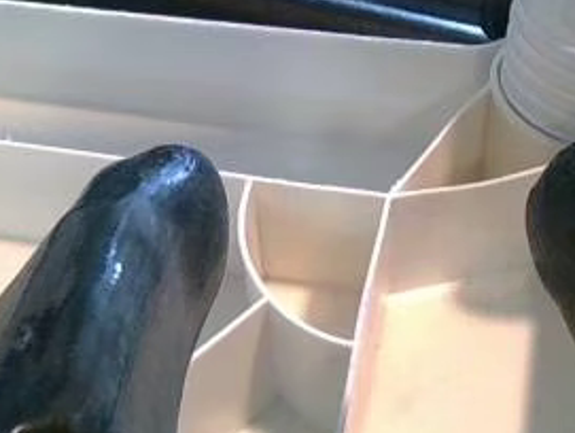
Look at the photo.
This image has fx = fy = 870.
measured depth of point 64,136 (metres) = 0.226
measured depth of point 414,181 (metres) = 0.179
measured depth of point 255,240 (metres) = 0.183
